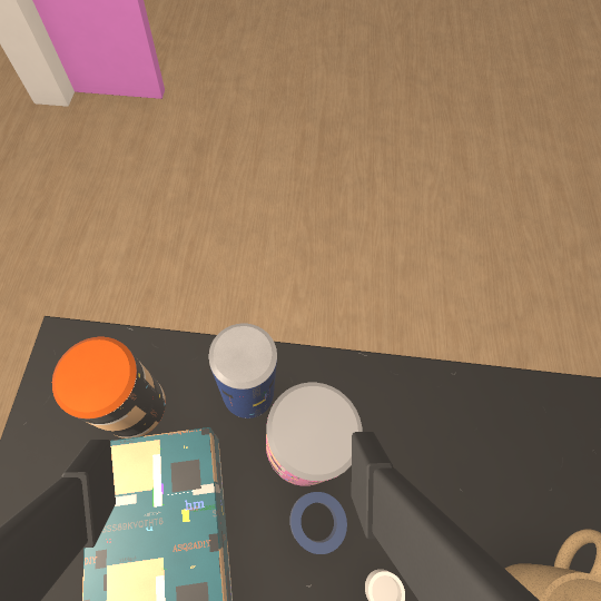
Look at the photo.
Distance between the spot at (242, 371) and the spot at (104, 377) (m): 0.109 meters
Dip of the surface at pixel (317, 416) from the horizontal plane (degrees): 0°
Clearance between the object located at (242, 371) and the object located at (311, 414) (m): 0.013 meters
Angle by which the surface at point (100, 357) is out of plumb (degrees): 90°
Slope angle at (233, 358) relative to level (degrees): 0°
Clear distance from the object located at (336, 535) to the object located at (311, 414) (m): 0.006 meters
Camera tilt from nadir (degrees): 25°
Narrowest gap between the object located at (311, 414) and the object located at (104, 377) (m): 0.107 meters
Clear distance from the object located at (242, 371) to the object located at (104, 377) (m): 0.059 meters
